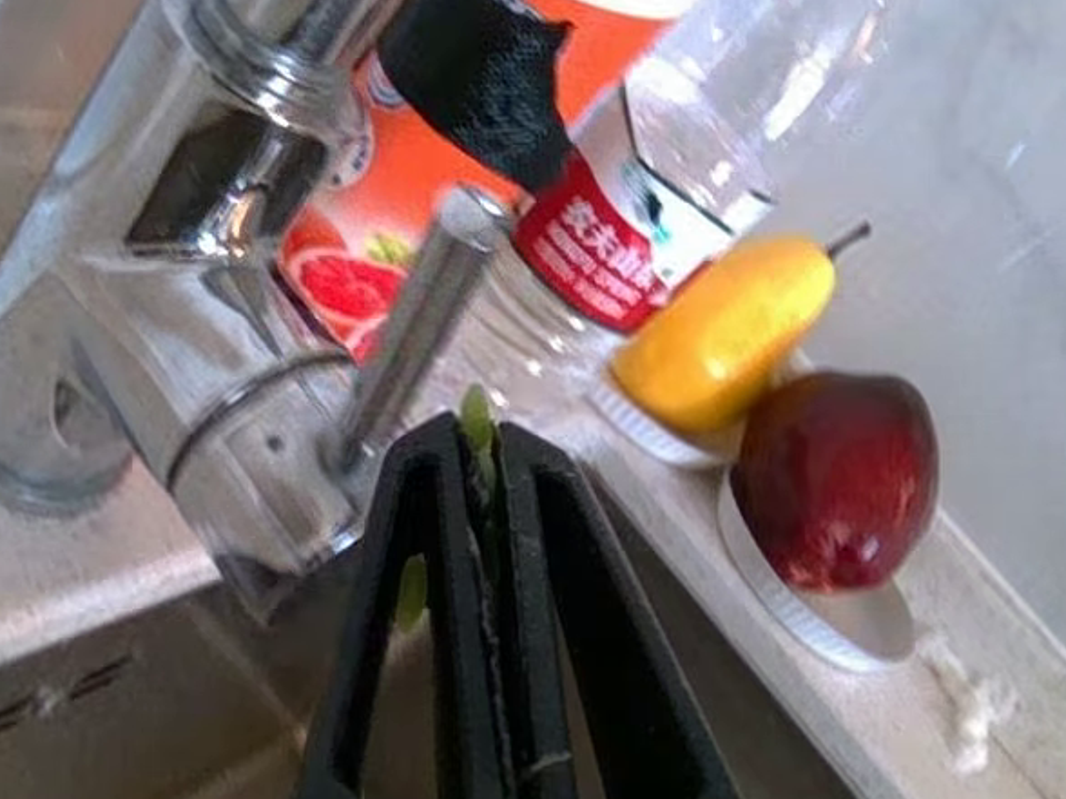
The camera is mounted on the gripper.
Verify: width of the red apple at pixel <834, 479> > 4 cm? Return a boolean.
true
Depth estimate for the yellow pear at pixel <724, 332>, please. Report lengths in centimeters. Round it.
48
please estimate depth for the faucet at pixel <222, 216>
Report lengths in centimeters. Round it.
22
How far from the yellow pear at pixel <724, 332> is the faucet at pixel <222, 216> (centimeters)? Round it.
31
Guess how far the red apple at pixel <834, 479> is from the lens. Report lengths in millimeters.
451
